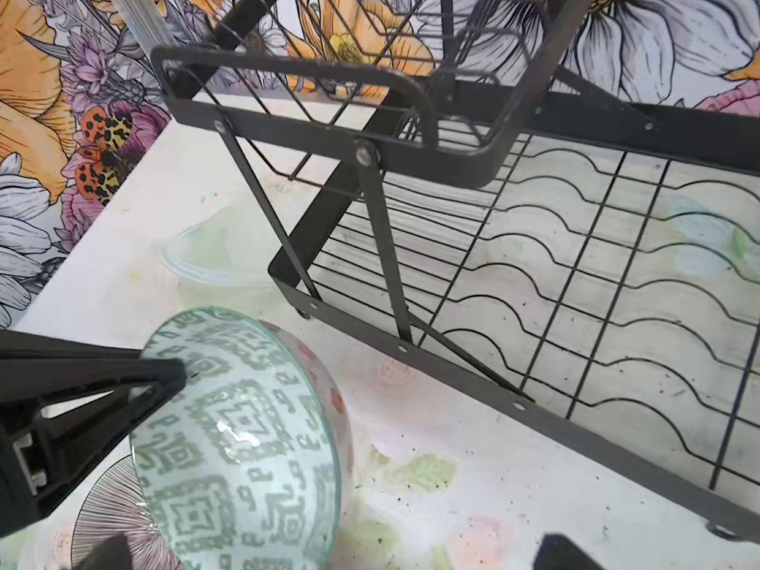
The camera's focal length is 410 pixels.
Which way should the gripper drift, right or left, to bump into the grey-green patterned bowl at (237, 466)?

left

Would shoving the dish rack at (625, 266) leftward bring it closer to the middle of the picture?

yes

